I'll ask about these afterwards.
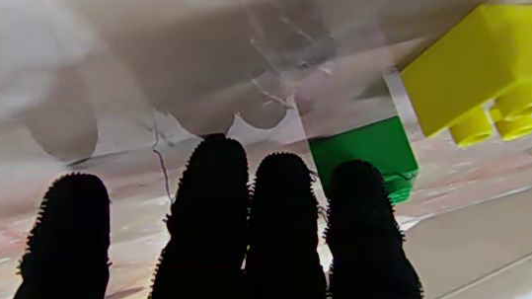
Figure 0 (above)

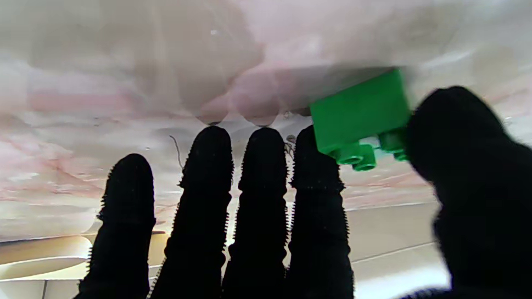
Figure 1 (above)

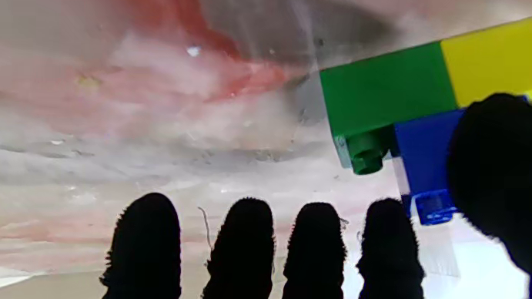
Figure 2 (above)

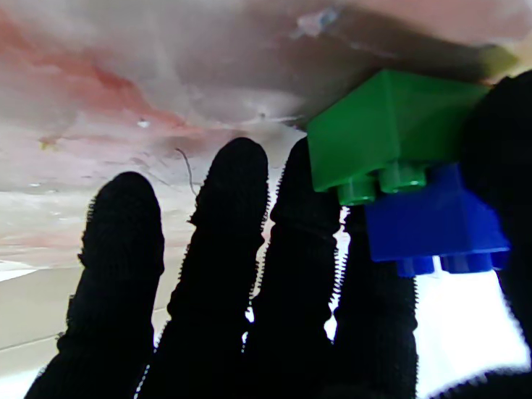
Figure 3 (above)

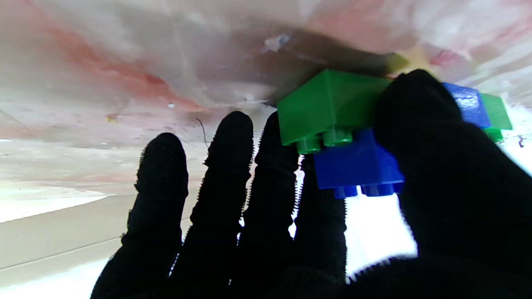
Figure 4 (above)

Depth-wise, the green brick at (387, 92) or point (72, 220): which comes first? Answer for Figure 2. The green brick at (387, 92)
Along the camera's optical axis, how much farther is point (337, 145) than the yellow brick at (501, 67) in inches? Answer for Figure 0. Approx. 2.7 inches
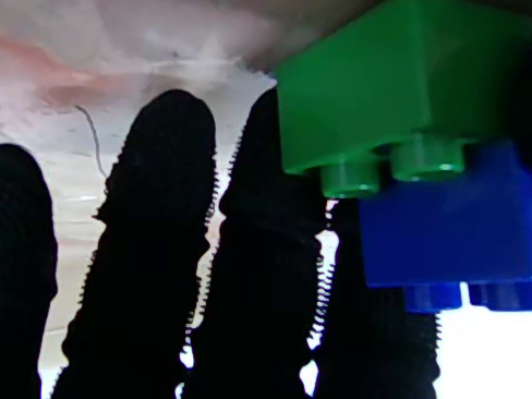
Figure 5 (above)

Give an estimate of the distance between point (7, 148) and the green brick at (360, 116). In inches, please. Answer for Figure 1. Approx. 5.9 inches
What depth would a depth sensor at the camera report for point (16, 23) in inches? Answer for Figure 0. Approx. 3.3 inches
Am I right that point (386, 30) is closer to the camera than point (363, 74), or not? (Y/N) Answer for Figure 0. Y
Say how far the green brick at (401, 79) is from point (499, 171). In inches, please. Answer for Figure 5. Approx. 0.7 inches
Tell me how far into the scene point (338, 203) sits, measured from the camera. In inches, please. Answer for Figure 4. Approx. 4.4 inches
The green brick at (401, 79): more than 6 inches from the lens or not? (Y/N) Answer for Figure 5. N
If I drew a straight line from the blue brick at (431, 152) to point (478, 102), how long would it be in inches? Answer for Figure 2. Approx. 0.8 inches
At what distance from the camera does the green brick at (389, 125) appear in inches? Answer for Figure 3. Approx. 3.2 inches
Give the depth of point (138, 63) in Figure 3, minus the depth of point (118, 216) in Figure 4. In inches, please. -11.4 inches
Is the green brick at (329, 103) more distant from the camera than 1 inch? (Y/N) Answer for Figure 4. Y
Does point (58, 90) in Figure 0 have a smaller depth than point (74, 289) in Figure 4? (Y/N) Y
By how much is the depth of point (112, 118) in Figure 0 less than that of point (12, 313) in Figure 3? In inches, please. 9.3 inches
